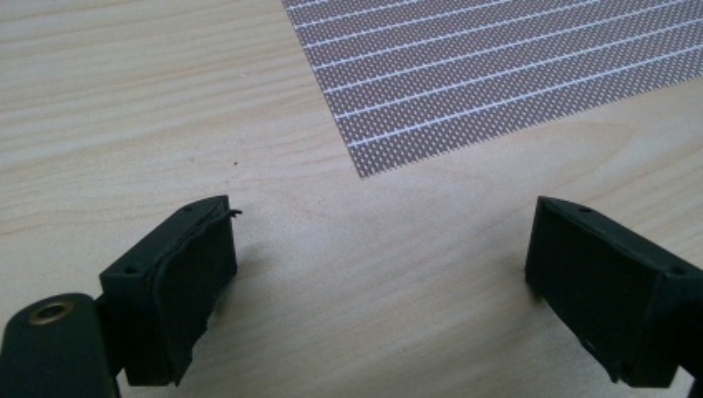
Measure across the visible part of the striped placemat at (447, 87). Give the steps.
Real span: about 12.6 cm
Endpoints: (320, 87), (660, 87)
Apparent span = 660 - 320 = 340 px
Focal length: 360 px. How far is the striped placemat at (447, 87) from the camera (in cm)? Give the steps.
Distance from the camera = focal length * real span / apparent span = 360 * 12.6 / 340 = 13.3 cm
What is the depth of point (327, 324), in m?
0.093
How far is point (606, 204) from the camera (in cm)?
11.0
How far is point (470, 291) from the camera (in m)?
0.097
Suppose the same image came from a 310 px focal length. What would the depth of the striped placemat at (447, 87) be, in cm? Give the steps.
Distance from the camera = focal length * real span / apparent span = 310 * 12.6 / 340 = 11.5 cm
